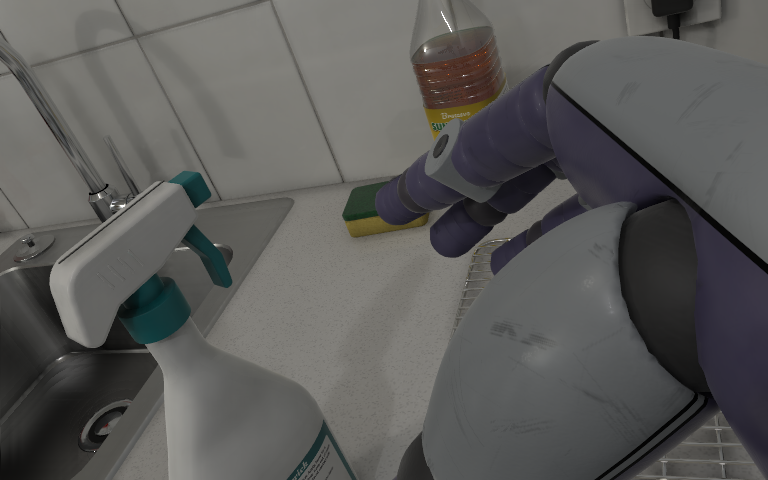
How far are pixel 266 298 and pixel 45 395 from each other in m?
0.519

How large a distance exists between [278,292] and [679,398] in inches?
26.36

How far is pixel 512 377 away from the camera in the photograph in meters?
0.086

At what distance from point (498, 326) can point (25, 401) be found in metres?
1.121

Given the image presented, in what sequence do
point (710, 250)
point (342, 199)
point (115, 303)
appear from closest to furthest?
1. point (710, 250)
2. point (115, 303)
3. point (342, 199)

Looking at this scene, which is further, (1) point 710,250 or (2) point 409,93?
(2) point 409,93

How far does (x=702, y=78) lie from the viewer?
9.0cm

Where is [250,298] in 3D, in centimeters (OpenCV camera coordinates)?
(-14.8, 6.5, 73.8)

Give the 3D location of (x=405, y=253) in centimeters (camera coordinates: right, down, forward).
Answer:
(2.3, 1.4, 71.2)

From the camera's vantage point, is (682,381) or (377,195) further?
(377,195)

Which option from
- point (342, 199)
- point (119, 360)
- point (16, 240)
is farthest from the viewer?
point (16, 240)

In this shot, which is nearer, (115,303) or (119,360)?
(115,303)

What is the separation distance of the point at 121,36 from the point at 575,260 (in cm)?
88.6

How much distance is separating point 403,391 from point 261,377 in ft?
0.606

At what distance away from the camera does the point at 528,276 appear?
8.7 centimetres

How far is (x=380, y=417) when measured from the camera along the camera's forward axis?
533 millimetres

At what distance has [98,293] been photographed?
31.3 cm

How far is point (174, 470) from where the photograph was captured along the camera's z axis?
0.373 m

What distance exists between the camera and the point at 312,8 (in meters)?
0.755

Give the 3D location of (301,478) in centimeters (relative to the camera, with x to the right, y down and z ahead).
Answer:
(-5.1, 14.7, 40.8)

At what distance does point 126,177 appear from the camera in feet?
2.945

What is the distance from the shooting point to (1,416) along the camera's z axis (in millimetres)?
1001
